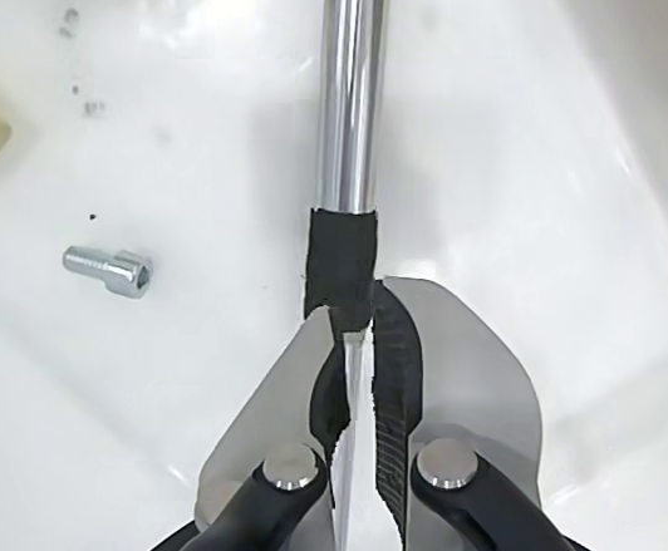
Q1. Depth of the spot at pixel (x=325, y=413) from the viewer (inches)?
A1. The camera is 4.1 inches from the spot at pixel (x=325, y=413).

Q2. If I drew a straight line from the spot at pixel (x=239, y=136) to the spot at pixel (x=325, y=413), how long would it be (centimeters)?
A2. Around 9.3 centimeters, point to point.

